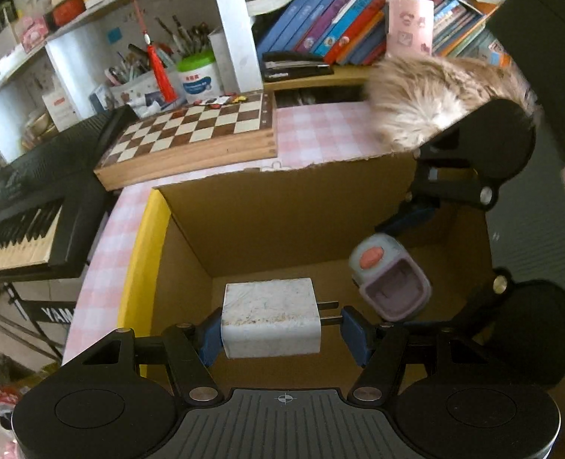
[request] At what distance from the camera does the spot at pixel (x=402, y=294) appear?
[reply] Approximately 14.5cm
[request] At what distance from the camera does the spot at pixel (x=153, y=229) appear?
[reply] Approximately 15.4cm
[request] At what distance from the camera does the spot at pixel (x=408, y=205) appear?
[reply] Approximately 14.9cm
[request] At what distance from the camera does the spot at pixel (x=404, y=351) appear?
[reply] Approximately 7.7cm
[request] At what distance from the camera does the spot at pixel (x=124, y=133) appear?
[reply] Approximately 41.4cm
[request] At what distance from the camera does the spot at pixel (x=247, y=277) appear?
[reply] Approximately 25.0cm
